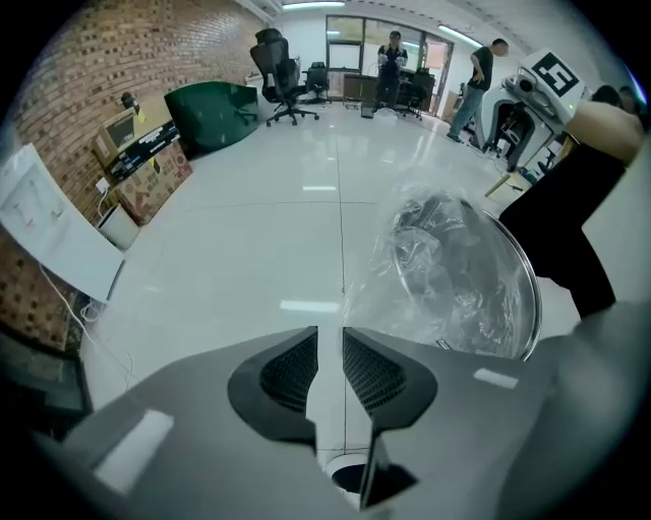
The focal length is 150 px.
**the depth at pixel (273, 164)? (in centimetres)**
Around 87.1 cm

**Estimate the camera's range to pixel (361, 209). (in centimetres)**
Around 61.3 cm

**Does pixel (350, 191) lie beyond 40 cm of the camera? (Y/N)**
Y

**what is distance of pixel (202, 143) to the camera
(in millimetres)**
Around 1067 mm

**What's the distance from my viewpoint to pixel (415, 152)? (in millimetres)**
Around 1038 mm

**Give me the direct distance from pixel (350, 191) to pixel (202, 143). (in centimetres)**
Around 162.3 cm

